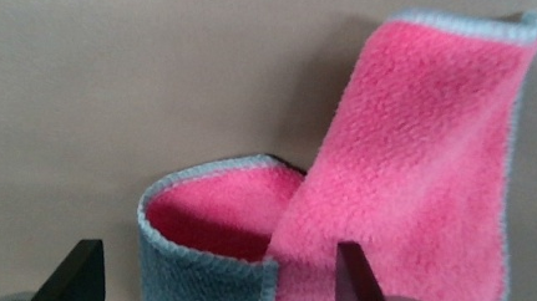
[request] Distance from the jaw tips to the towel at <241, 234> along the approach axis (meters)?
[reply] 0.020
[request] How far does the towel at <241, 234> sit to either side of the jaws (meters)? Use signs: + is right.
[reply] 0.005
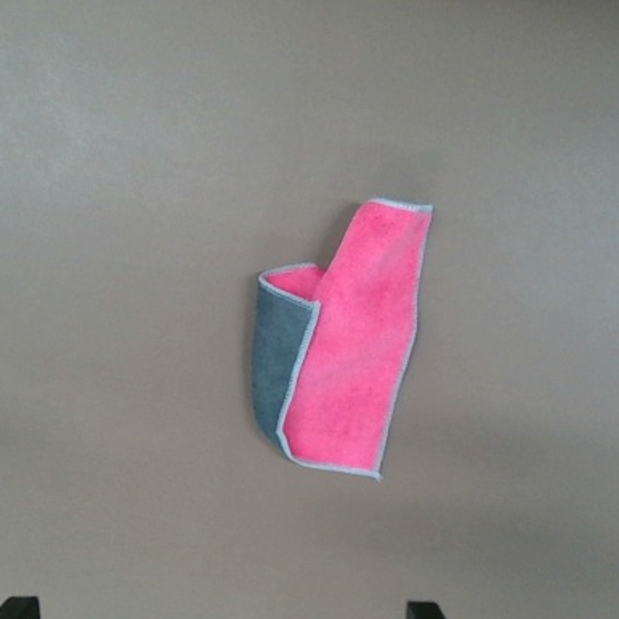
[request] Distance from the jaw tips to the towel at <335, 327> along the approach axis (meters)?
[reply] 0.353
[request] How far does the towel at <335, 327> sit to either side of the jaws (meters)? Use signs: + is right.
[reply] 0.068
